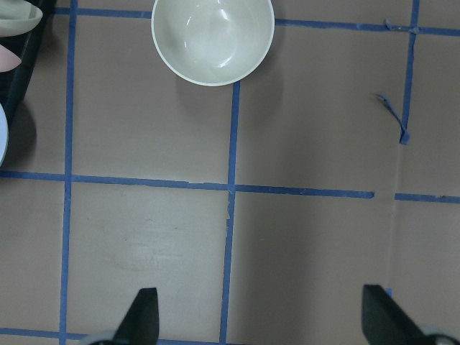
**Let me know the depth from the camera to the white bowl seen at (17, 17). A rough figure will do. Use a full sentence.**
The depth of the white bowl seen at (17, 17) is 450 mm.

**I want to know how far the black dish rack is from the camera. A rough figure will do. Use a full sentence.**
The distance between the lens and the black dish rack is 464 mm.

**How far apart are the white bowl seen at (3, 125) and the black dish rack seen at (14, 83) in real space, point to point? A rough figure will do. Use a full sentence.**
The distance of the white bowl seen at (3, 125) from the black dish rack seen at (14, 83) is about 65 mm.

